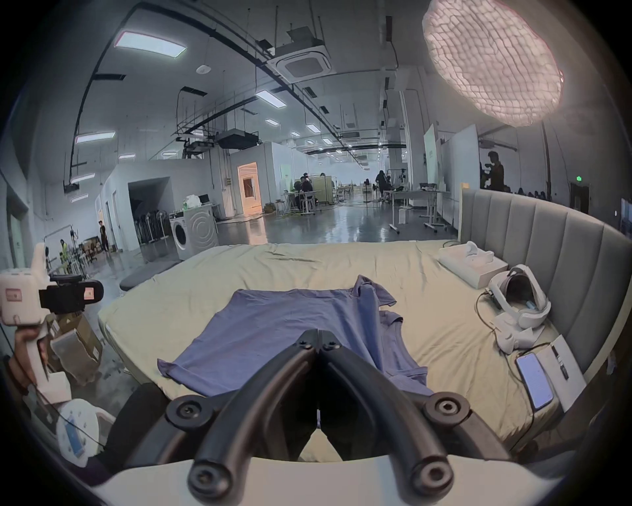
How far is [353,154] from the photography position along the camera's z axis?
6653 mm

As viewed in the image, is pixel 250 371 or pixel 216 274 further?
pixel 216 274

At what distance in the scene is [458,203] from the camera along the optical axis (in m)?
2.668

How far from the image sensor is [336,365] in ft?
0.246

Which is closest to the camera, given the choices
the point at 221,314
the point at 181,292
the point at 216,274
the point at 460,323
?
the point at 460,323

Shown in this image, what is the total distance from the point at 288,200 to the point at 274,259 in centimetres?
611.6

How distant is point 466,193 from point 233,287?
4.505ft

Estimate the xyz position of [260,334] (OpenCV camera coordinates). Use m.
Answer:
(-0.153, 0.224, 0.474)

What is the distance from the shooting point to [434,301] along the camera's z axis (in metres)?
0.529

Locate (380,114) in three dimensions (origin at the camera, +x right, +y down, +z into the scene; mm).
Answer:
(2596, -5577, 5894)

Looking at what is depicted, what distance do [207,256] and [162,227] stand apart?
20.255ft

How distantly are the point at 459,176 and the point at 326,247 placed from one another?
3.083m

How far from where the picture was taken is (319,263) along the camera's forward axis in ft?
3.061

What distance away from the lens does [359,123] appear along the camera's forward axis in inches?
251.42

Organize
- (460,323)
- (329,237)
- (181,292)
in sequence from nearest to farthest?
(460,323) → (181,292) → (329,237)

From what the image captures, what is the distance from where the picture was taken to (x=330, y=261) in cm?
93.9

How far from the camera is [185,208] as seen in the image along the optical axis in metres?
2.340

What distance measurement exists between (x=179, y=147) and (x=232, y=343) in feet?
27.742

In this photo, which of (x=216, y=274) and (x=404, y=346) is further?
(x=216, y=274)

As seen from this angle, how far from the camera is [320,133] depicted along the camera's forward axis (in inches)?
265.55

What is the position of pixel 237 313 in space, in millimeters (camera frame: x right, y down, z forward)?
(-263, 202, 578)

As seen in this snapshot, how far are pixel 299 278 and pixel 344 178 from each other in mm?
7144

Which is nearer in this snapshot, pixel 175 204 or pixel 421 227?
pixel 421 227
